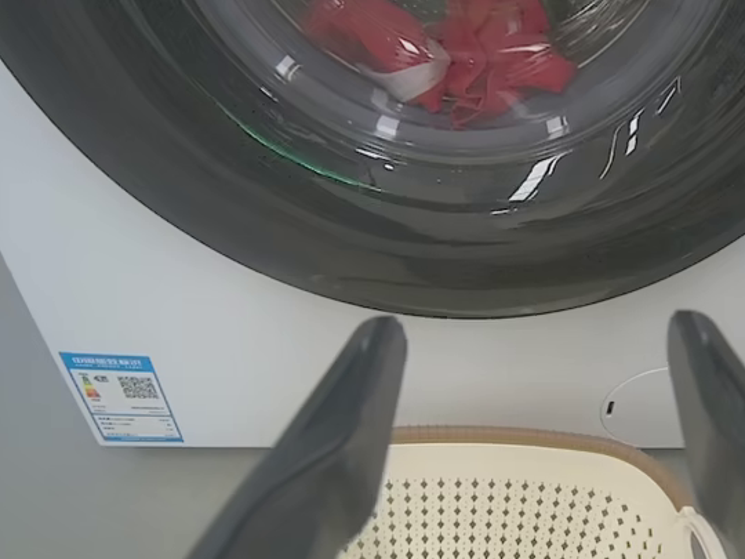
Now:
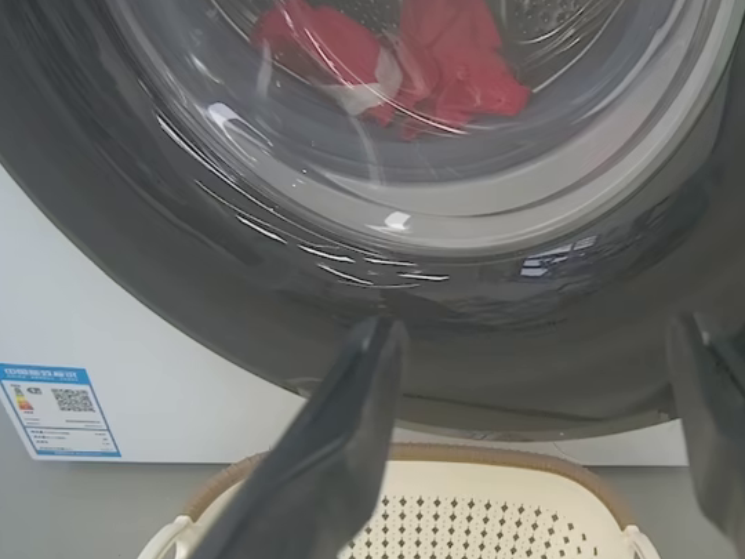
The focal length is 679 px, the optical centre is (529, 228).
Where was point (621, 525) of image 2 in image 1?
[676, 506]
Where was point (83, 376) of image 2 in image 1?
[147, 363]
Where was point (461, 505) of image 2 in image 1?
[514, 487]
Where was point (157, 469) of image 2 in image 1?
[218, 453]
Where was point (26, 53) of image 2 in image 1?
[88, 48]
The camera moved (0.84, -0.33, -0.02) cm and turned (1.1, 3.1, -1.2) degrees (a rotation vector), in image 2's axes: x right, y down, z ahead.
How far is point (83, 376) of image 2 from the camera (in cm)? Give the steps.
Same point in image 1: (147, 363)
Lens distortion: small
Corrected for the turn = (147, 363) rotated by (-1.1, -3.1, 1.2) degrees = (92, 373)
Disparity in x = 92 - 83 = 9 px, too small to triangulate
Depth by eye ~ 51.0 cm
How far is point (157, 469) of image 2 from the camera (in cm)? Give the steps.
Same point in image 1: (218, 453)
Lens distortion: small
Corrected for the turn = (218, 453) rotated by (-1.1, -3.1, 1.2) degrees = (165, 467)
Disparity in x = 165 - 157 = 8 px, too small to triangulate
Depth by eye ~ 59.8 cm
